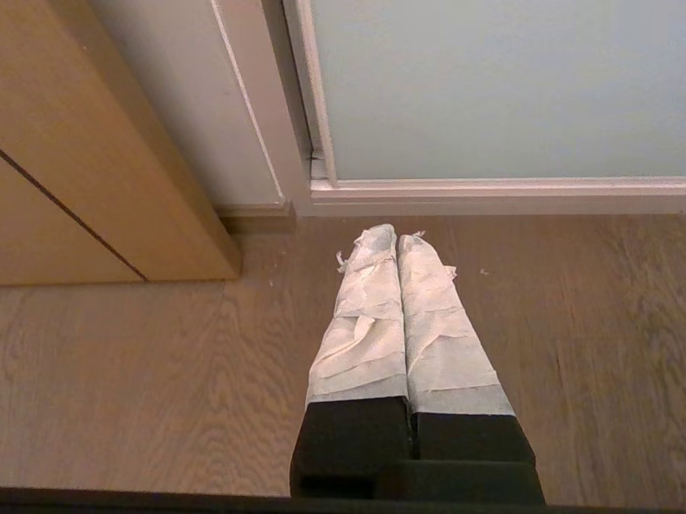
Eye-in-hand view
Tell me if point (514, 356) is beyond 10 in from the camera. Answer yes or no.
=> yes
Tell me if the light wooden cabinet at (32, 158) is beyond 8 in from the camera. Answer yes or no.
=> yes
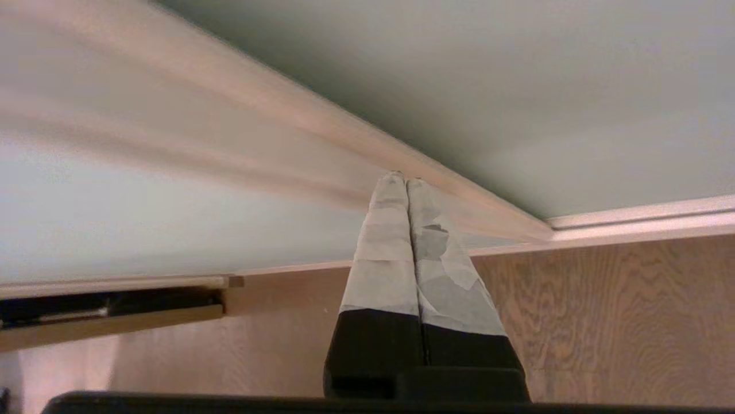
Tell me if point (130, 307) is beyond 30 in from the camera. Answer yes or no.
=> yes
Tell me if point (692, 307) is beyond 60 in from the camera. Answer yes or no.
=> no
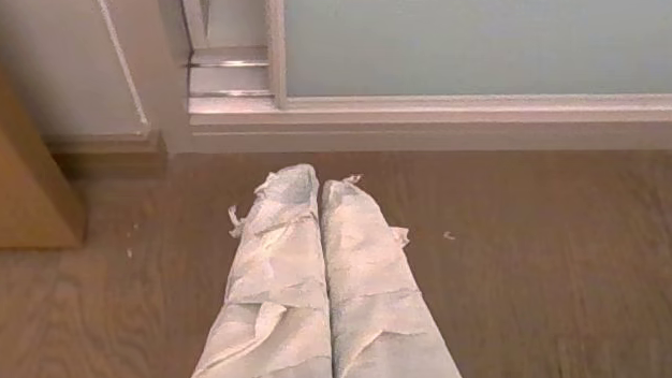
Tell me if point (443, 247) is beyond 70 in from the camera. Answer yes or no.
=> no
Tell me if point (448, 174) is beyond 76 in from the camera. Answer yes or no.
=> no
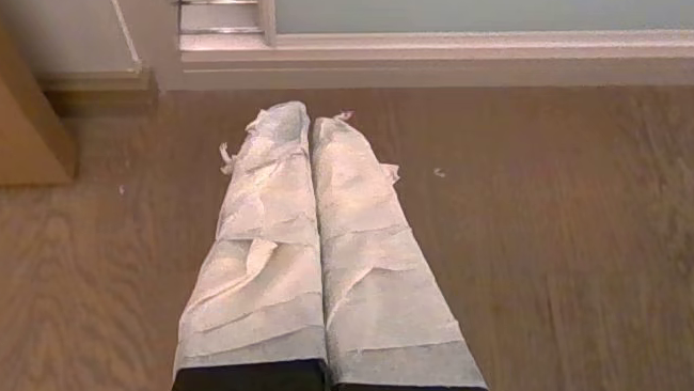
Tell me if point (492, 19) is beyond 20 in from the camera. Answer yes or no.
=> yes
Tell me if point (666, 0) is beyond 60 in from the camera. Answer yes or no.
=> no
